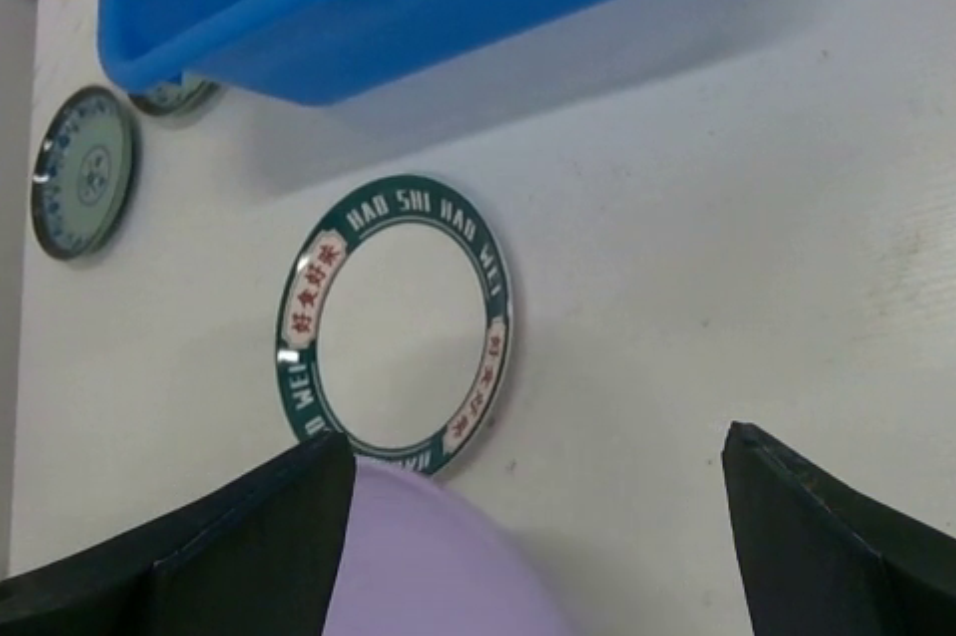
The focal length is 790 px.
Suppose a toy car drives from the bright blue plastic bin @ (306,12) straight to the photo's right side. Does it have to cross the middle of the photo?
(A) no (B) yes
B

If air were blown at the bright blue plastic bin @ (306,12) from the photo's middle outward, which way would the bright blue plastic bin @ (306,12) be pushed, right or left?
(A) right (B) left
B

